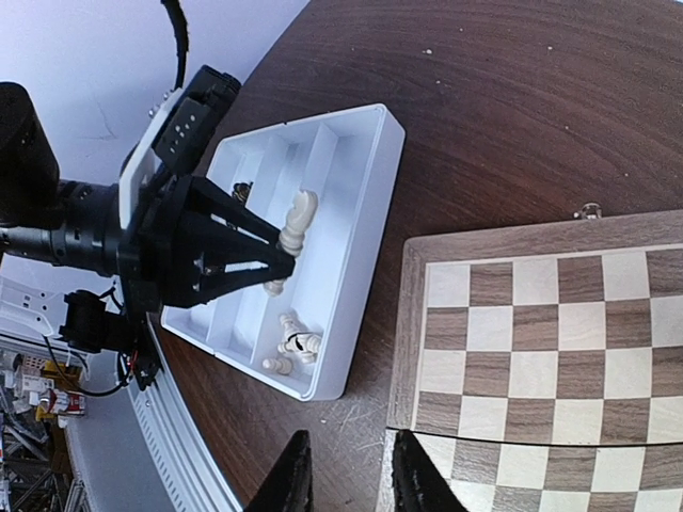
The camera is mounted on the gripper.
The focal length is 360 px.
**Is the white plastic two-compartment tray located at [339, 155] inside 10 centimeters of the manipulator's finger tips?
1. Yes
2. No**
2

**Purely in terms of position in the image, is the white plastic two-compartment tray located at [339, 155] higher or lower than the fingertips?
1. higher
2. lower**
1

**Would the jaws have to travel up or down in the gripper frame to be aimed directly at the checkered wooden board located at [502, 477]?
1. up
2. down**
2

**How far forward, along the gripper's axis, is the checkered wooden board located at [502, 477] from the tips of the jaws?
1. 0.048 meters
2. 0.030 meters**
1

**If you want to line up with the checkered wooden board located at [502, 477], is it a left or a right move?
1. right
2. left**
1

